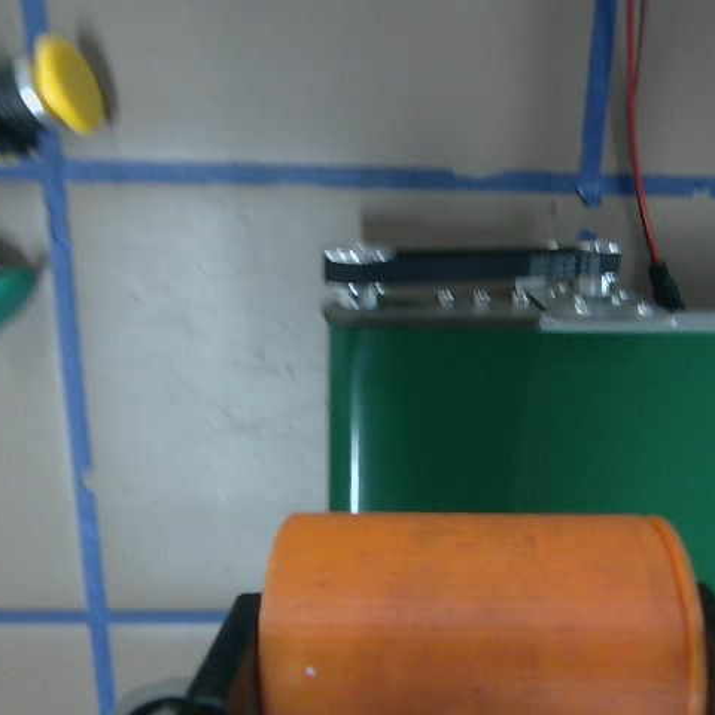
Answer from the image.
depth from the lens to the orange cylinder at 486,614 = 120 millimeters
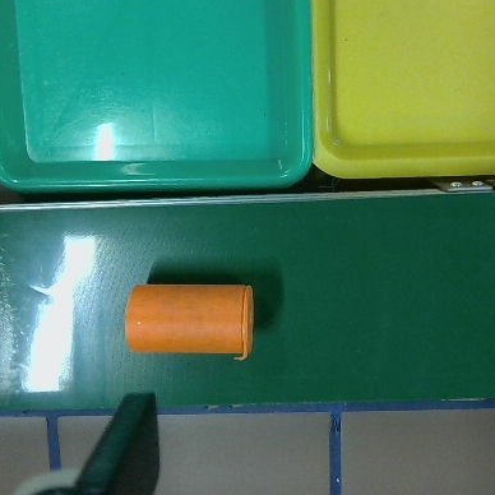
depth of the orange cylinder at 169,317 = 401 millimeters
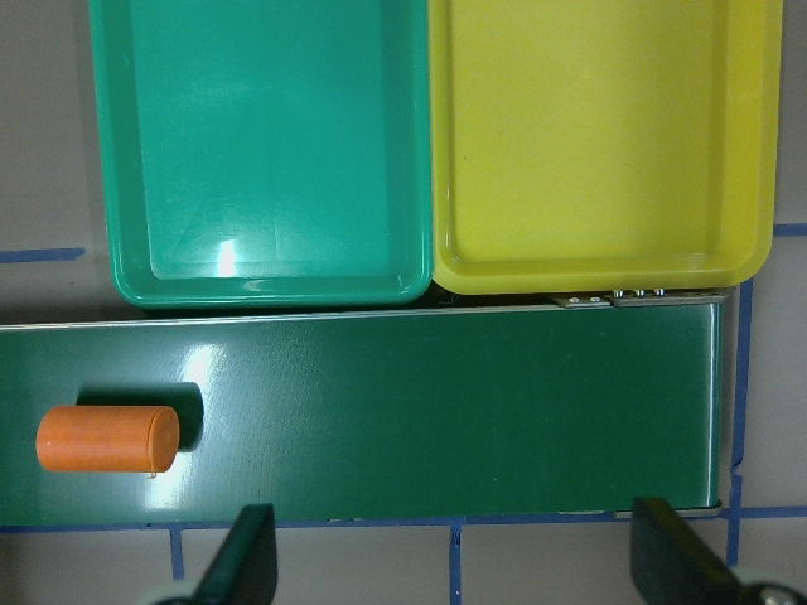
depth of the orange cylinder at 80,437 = 402 millimeters
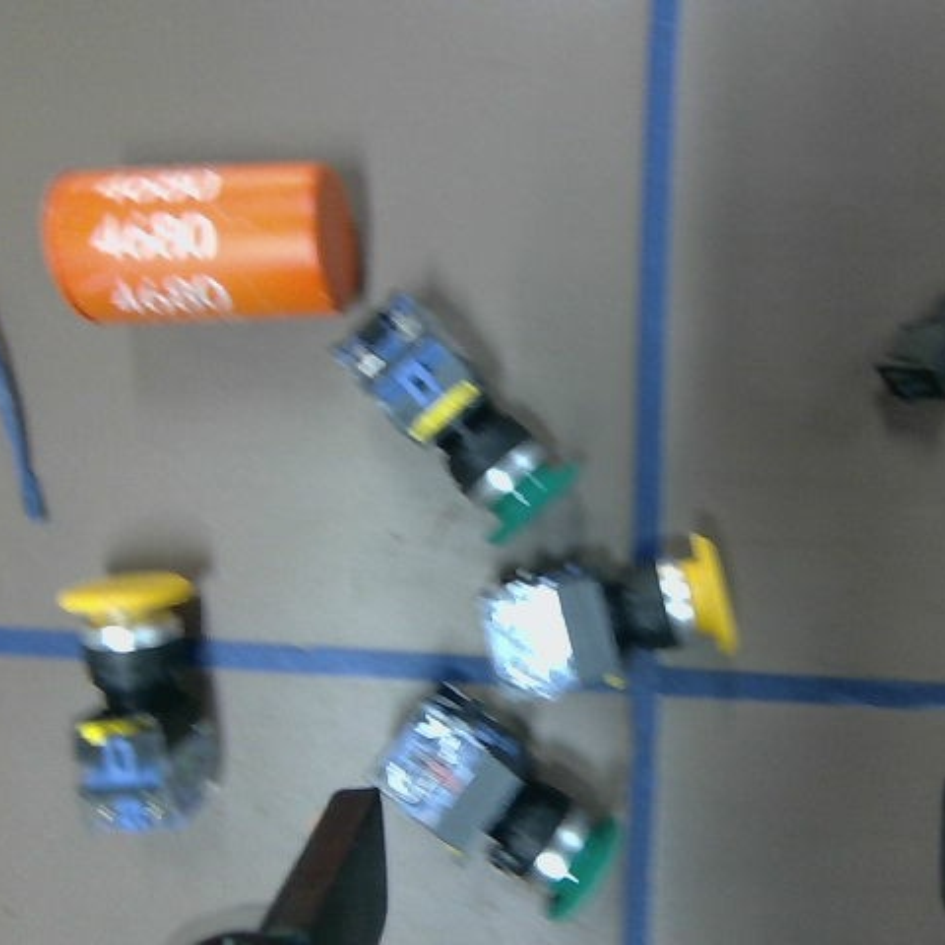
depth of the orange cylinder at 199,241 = 268 millimeters
